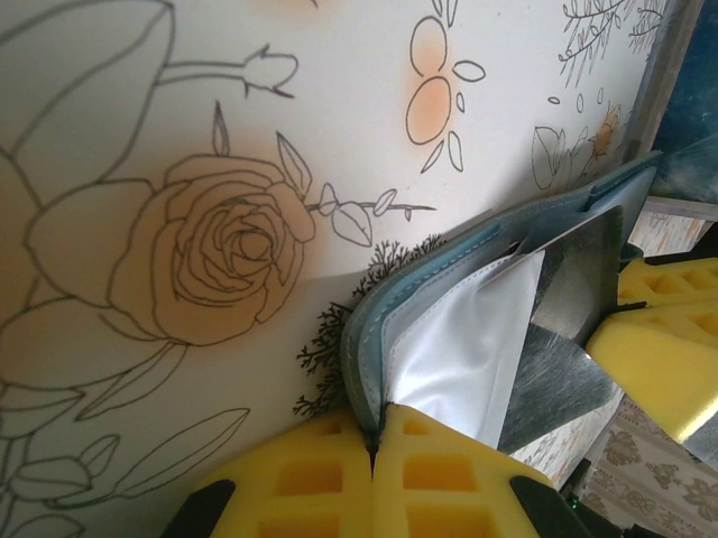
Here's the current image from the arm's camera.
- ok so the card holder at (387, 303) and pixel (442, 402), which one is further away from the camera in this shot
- Pixel (442, 402).
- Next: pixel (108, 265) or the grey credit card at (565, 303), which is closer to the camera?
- Pixel (108, 265).
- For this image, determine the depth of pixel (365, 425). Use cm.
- Approx. 8.0 centimetres.
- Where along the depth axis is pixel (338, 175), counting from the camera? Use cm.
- Approx. 6.6 centimetres.
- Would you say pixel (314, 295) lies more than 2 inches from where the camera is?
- Yes.
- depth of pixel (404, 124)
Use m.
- Approx. 0.072 metres.
